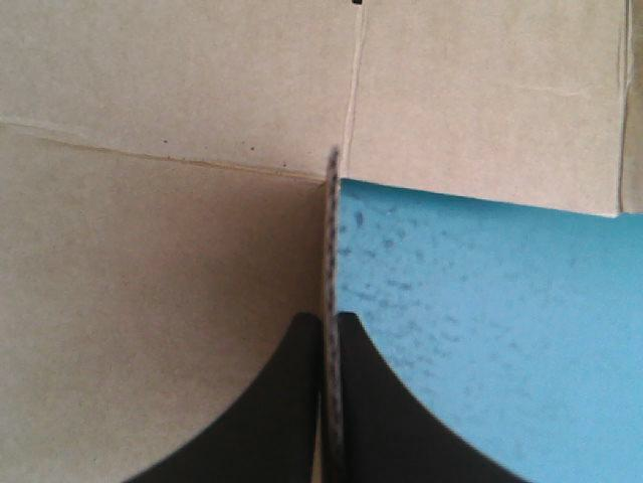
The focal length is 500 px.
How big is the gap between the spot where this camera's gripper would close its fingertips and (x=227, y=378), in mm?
73

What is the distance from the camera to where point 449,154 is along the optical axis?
20.7cm

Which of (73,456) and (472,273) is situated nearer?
(73,456)

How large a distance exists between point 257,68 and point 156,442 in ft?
0.455

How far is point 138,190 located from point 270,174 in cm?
4.7

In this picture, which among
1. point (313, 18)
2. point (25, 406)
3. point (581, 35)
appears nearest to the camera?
point (25, 406)

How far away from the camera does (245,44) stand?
185mm

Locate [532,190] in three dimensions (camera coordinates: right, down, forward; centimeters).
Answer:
(9.2, -1.2, 21.6)

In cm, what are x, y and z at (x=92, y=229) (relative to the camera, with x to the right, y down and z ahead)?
(-7.7, 0.4, 16.9)

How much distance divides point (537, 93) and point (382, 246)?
0.097 metres

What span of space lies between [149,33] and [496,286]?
0.171 m

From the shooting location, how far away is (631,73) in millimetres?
230

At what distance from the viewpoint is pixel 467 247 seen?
0.212 meters

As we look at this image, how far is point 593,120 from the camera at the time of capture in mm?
225

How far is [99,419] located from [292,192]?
10.2cm

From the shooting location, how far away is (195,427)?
17.8 cm

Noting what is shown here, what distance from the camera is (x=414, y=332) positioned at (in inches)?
8.07

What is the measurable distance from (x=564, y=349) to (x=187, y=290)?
0.168 meters

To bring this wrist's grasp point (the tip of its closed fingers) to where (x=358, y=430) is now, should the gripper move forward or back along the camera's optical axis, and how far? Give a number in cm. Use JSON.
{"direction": "back", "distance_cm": 5.0}

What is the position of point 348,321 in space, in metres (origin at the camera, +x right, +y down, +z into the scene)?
(0.006, 0.024, 0.113)

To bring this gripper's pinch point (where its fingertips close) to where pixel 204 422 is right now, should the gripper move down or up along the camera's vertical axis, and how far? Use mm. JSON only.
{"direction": "down", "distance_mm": 41}

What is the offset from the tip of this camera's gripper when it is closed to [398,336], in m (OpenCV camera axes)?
(0.031, 0.016, 0.080)

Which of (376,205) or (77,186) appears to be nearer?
(77,186)

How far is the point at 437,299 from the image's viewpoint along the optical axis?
0.208m

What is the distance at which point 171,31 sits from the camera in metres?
0.178

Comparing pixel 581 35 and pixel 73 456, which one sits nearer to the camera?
pixel 73 456

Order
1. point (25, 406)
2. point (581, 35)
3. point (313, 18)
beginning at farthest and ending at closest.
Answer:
point (581, 35), point (313, 18), point (25, 406)
